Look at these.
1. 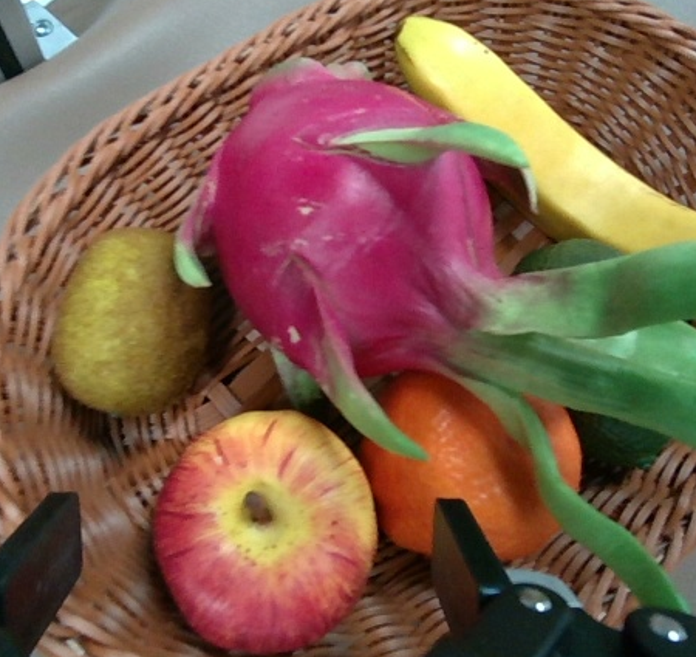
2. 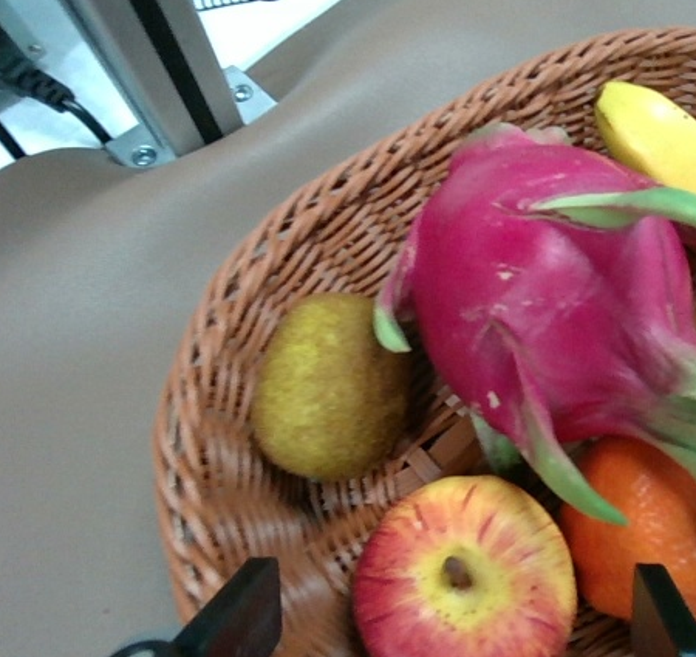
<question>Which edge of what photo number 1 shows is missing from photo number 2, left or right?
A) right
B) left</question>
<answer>A)</answer>
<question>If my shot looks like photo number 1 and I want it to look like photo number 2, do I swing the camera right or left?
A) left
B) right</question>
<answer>A)</answer>
